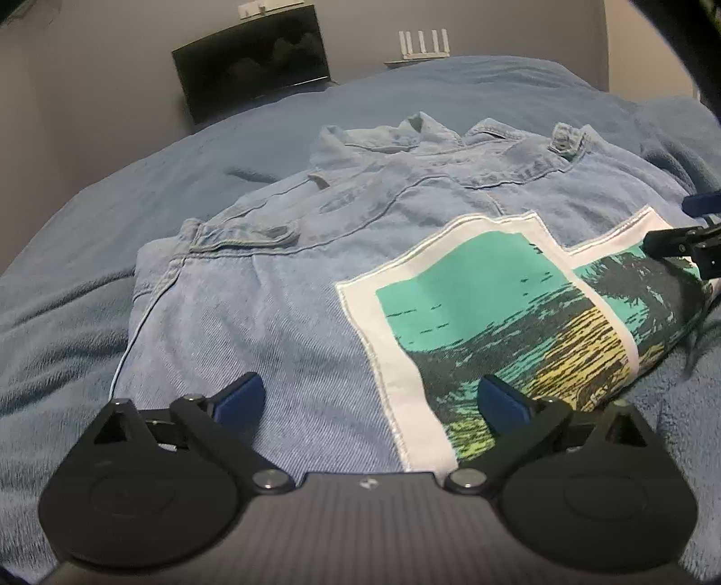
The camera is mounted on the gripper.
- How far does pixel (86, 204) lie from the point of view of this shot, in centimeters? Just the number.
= 60.1
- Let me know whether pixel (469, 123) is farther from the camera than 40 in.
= nope
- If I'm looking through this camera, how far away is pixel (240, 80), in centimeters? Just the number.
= 137.3
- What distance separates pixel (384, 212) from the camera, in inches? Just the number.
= 10.1
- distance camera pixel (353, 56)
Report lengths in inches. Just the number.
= 57.9
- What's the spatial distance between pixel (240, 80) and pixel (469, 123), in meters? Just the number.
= 1.487
